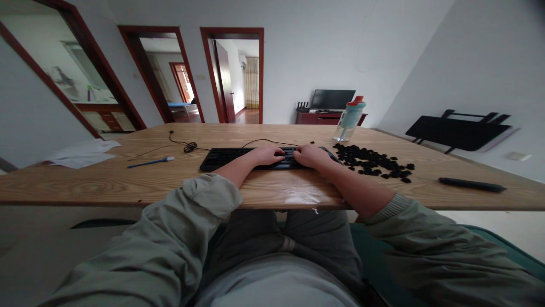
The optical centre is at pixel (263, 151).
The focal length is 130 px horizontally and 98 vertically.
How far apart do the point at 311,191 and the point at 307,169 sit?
0.322ft

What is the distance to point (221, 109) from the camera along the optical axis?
8.672 ft

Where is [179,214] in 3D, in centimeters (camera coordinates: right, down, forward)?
(-12.4, 12.2, 19.3)

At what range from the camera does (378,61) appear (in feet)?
5.98

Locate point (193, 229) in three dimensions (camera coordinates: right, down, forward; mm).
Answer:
(-104, 151, 194)

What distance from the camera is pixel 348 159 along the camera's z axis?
0.44 m

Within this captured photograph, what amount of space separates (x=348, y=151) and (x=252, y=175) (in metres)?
0.39

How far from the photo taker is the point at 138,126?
2.29 m

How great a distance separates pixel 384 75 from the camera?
192.5 centimetres

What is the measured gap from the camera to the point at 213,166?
1.268ft

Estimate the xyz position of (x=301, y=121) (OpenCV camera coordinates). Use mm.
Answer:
(677, -718, 2381)

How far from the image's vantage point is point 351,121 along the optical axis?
1.850ft

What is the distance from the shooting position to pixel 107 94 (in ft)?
7.62

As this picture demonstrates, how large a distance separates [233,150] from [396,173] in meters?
0.50

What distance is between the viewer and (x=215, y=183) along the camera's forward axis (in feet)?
0.74
